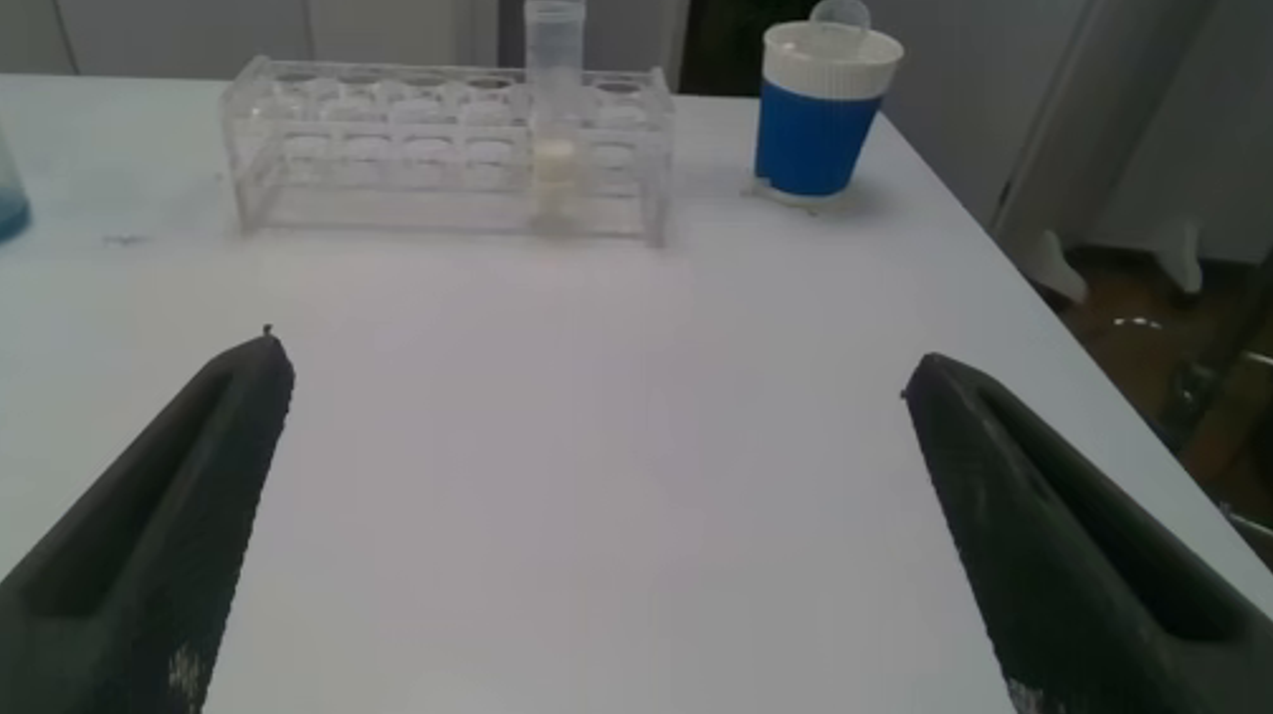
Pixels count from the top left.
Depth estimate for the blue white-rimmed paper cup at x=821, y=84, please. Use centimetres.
Roughly 45.4 centimetres.
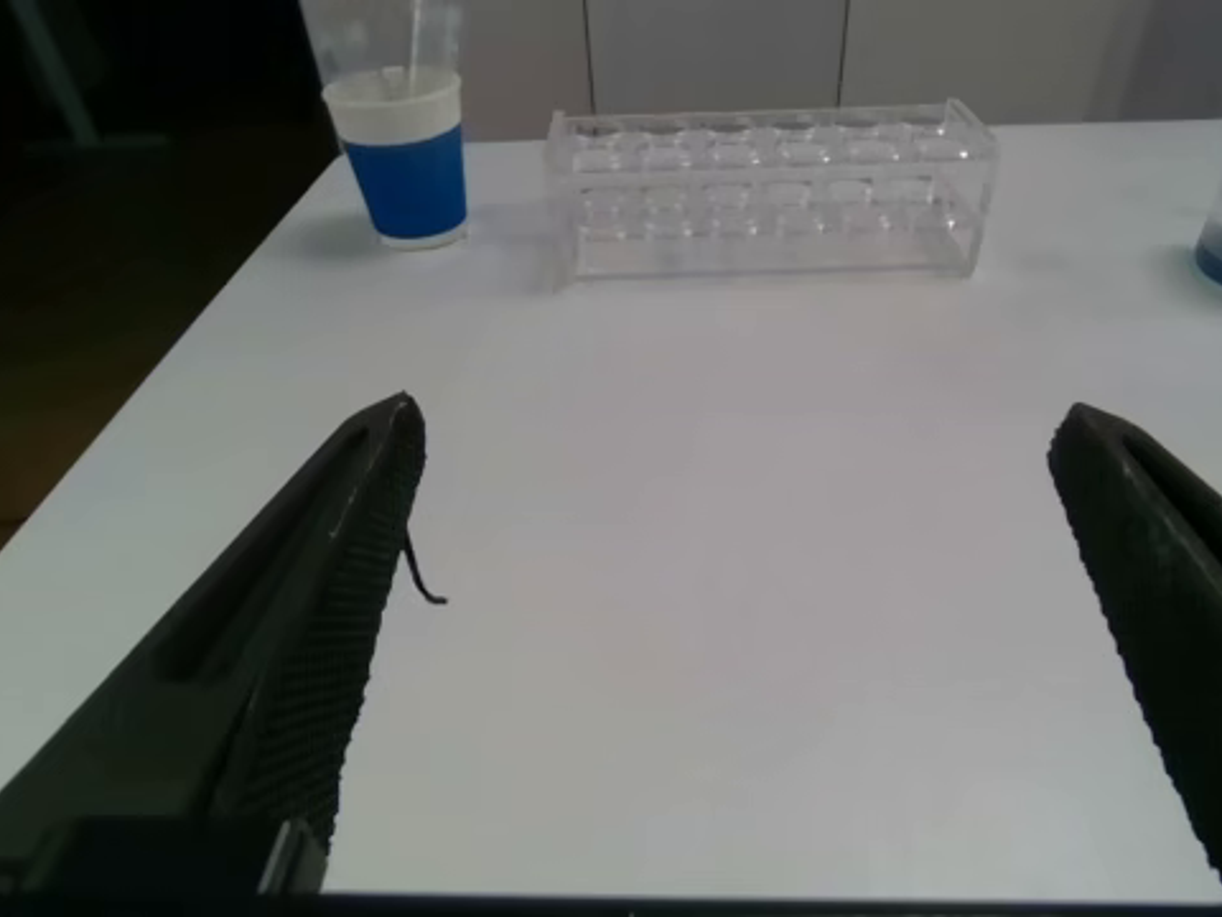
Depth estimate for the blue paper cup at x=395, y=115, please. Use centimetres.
Roughly 45.1 centimetres.
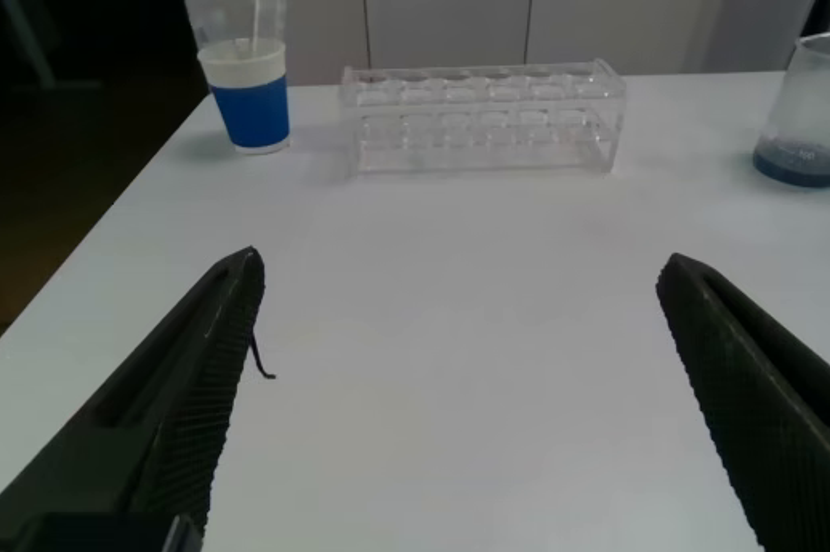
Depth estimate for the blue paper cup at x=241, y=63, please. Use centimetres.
Roughly 44.4 centimetres.
